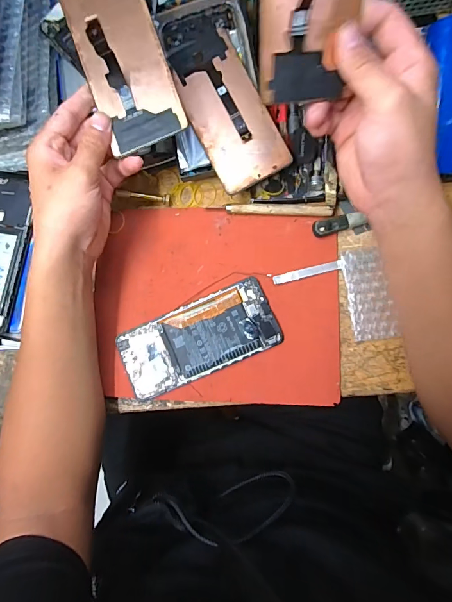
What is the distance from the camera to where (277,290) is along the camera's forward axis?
0.377m

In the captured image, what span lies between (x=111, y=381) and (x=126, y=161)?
8.44 inches

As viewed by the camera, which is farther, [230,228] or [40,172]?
[230,228]

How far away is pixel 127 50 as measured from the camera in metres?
0.315

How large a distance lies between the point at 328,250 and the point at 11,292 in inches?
12.81

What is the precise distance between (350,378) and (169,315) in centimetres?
19.0

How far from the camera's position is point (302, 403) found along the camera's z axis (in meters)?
0.357

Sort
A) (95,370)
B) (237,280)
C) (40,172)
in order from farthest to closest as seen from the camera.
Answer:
(237,280), (95,370), (40,172)

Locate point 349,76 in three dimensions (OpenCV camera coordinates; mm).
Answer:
(85, -155, 261)

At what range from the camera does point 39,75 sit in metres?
0.367

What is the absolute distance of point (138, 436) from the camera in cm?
53.1

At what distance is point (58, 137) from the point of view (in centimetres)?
31.0

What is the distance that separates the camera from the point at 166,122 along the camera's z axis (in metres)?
0.318

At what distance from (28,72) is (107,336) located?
0.919ft

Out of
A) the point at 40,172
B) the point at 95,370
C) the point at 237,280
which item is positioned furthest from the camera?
the point at 237,280

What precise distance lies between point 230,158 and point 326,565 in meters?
0.370

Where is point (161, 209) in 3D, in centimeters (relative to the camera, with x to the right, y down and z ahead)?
(-7.1, -9.9, 39.7)

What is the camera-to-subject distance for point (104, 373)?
371 millimetres

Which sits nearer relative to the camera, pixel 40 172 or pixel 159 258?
pixel 40 172

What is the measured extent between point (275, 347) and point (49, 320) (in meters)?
0.212

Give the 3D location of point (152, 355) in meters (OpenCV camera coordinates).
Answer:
(-0.074, 0.055, 0.366)

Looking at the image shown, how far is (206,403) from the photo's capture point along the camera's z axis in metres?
0.369

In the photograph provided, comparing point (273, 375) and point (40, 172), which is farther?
point (273, 375)
